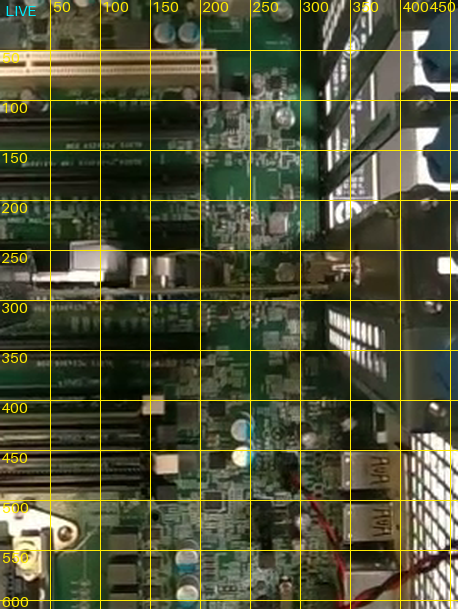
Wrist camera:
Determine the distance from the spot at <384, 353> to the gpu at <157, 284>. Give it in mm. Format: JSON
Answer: {"estimate_mm": 61}
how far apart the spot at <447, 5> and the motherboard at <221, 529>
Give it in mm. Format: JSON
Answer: {"estimate_mm": 191}
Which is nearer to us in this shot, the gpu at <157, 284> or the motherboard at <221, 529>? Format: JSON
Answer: {"estimate": "gpu"}
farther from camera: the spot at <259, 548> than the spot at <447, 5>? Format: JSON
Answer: {"estimate": true}
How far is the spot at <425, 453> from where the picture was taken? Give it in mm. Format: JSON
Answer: {"estimate_mm": 182}
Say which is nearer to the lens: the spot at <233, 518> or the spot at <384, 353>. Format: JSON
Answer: {"estimate": "spot at <384, 353>"}
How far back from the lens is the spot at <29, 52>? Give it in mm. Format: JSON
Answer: {"estimate_mm": 216}
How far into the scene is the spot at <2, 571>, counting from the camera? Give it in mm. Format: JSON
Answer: {"estimate_mm": 236}
